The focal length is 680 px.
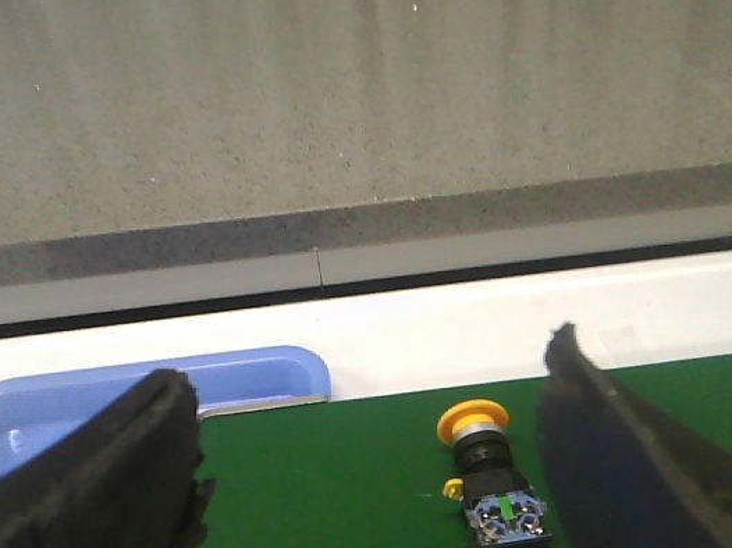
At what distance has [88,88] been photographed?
74.5 cm

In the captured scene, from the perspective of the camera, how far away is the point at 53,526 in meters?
0.07

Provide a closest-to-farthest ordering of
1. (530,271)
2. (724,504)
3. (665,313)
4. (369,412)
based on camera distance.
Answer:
(724,504) → (369,412) → (665,313) → (530,271)

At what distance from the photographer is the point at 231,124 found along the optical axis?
65.6cm

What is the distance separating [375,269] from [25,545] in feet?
1.70

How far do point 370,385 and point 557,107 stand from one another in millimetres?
323

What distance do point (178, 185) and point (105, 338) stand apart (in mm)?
141

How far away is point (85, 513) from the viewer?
79 mm

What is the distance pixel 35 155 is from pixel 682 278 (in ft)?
1.92

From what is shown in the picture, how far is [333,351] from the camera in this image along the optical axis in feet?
1.78

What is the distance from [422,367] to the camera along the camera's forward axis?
1.721 ft

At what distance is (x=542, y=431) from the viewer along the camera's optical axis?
0.382 feet

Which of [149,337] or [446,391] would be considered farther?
[149,337]

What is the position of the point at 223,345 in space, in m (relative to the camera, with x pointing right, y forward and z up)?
(-0.116, 0.557, -0.058)

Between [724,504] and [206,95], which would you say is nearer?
[724,504]

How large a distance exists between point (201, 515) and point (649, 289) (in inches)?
20.95

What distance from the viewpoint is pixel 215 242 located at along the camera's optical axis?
542mm

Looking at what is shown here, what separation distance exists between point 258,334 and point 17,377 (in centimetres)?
17.7

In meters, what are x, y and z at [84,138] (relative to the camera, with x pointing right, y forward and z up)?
(-0.269, 0.652, 0.130)

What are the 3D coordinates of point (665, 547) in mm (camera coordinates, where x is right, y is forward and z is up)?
(34, 78, -31)

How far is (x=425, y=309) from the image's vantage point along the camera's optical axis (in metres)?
0.58

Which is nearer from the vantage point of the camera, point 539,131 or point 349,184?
point 349,184

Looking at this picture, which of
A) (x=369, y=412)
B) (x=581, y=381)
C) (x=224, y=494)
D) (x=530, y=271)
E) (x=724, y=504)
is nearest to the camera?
(x=724, y=504)
